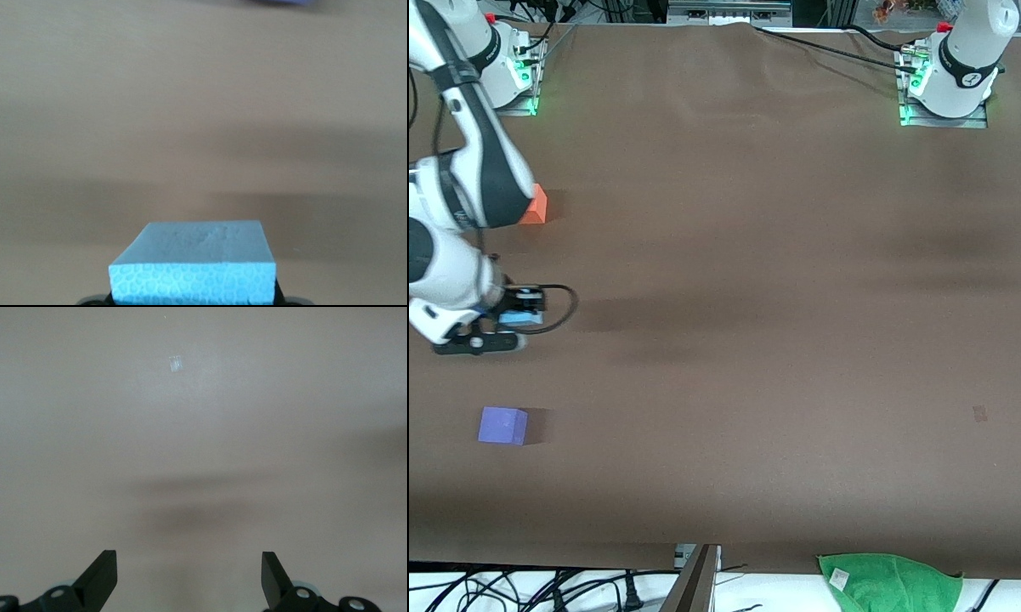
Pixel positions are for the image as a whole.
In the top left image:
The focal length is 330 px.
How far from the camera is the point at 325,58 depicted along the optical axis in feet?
0.868

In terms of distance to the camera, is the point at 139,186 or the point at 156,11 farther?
the point at 139,186

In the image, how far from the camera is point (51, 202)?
310 mm

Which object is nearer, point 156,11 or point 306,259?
point 156,11

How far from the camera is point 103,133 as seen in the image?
29.2cm

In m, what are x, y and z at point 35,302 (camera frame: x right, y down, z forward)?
(-0.170, 0.153, 0.337)

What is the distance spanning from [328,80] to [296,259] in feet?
0.557

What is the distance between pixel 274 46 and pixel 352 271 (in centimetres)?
22.6

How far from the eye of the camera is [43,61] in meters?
0.280

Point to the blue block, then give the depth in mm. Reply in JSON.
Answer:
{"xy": [194, 290], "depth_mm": 115}

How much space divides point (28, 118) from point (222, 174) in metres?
0.176

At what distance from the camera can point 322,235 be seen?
0.988 ft

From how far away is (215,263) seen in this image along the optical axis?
4.52 inches

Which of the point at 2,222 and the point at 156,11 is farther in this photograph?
the point at 2,222

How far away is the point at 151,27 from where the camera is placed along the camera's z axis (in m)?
0.268

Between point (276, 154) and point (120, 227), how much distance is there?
6.33 inches

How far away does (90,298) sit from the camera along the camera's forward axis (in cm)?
12.3

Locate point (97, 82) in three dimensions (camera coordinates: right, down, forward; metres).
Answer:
(-0.089, -0.059, 0.281)
